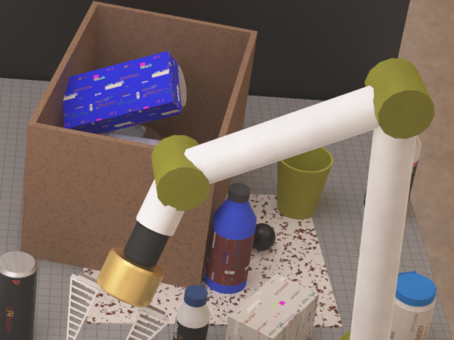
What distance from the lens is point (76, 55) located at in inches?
84.76

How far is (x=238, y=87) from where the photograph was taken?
208.9 centimetres

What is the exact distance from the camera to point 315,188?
217.9 cm

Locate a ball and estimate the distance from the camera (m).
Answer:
(264, 236), 2.112 m

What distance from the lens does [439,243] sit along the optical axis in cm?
381.8

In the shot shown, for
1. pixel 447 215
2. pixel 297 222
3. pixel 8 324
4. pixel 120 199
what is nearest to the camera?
pixel 8 324

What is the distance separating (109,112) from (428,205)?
6.644 feet

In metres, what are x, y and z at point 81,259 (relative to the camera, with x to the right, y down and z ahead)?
(-0.206, 0.127, 2.047)

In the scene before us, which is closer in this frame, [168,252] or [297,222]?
[168,252]

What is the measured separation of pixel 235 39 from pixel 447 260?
167.6cm

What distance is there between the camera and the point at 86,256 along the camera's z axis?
6.699 ft

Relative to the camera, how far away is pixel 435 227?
12.717ft

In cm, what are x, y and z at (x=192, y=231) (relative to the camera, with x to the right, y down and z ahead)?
(-4.7, 8.4, 199.0)

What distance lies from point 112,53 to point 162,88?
0.251 m

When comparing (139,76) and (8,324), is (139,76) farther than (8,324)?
Yes

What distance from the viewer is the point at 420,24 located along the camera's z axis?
191.24 inches

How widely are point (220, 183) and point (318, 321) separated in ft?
0.778

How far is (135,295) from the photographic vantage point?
166.4 centimetres
